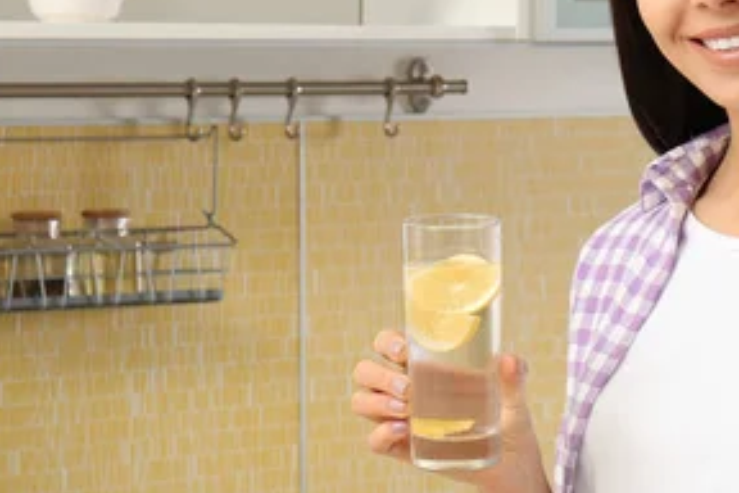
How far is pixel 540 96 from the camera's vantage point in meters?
3.18

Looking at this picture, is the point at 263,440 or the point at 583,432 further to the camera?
the point at 263,440

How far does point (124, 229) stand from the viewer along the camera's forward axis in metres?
2.77

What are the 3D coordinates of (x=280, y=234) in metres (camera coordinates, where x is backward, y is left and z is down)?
(-2.98, 0.11, -0.01)

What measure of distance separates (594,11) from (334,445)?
2.24 feet

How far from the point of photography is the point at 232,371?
2961mm

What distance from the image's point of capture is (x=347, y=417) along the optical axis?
3050mm

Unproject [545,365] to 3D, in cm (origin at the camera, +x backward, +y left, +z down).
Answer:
(-324, -24, 16)

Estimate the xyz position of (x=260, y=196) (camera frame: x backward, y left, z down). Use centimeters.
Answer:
(-296, 13, -6)

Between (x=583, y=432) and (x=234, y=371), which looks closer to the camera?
(x=583, y=432)

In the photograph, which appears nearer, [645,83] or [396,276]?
[645,83]

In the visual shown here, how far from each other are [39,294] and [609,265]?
1102 millimetres

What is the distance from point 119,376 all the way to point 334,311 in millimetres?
306

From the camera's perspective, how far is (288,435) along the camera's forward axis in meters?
3.01

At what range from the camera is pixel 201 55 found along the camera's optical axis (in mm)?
2873

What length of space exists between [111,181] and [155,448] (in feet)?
1.09

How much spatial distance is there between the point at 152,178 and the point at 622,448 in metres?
1.30

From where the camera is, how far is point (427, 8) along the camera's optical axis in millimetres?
2844

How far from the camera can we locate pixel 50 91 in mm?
2755

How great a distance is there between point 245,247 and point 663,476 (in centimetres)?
138

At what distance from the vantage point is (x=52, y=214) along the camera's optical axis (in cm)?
273
